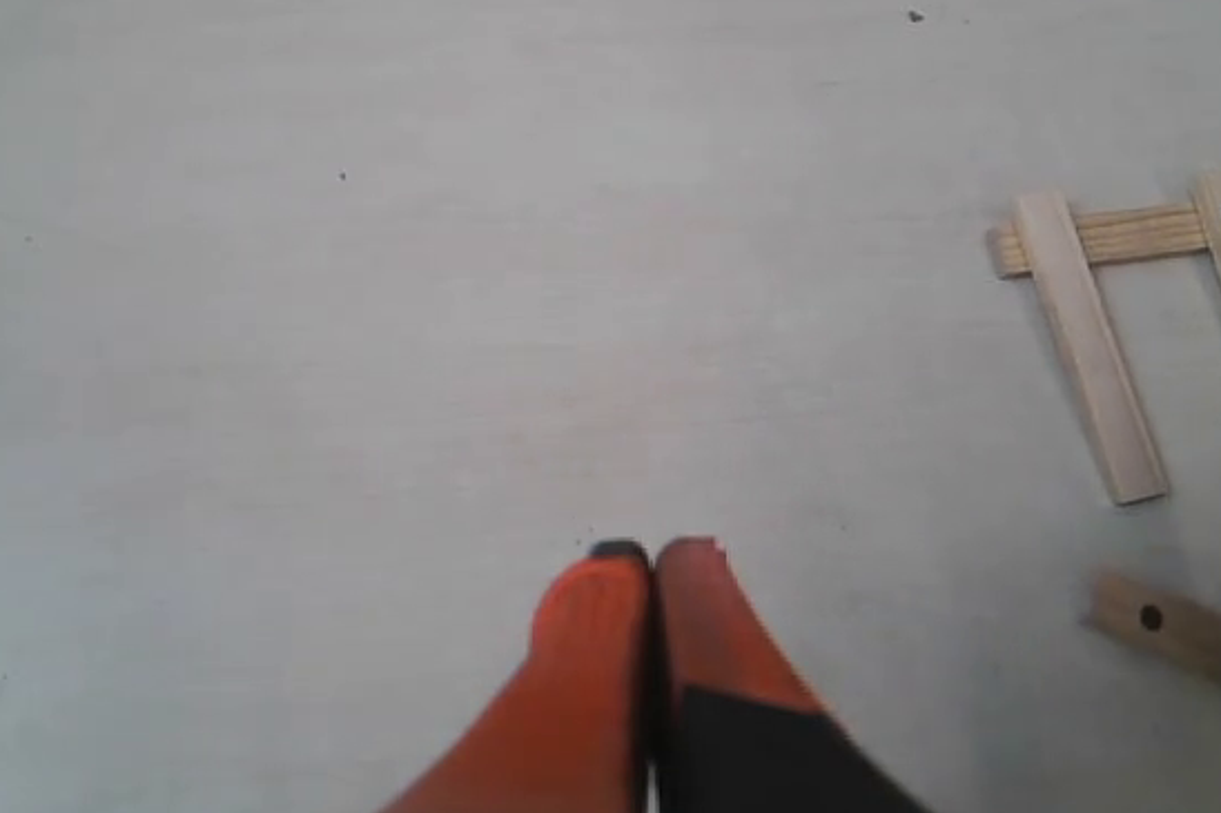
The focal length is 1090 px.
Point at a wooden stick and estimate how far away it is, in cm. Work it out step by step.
Location: (1090, 355)
Edge pixels: (1036, 198), (1142, 500)
Apparent size = √((1142 − 1036)² + (500 − 198)²) = 320 px
Actual size ≈ 11.1 cm
Distance = focal length × actual size / apparent size = 1090 × 11.1 / 320 = 37.8 cm
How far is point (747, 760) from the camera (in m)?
0.076
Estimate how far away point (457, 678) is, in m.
0.303
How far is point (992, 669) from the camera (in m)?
0.338
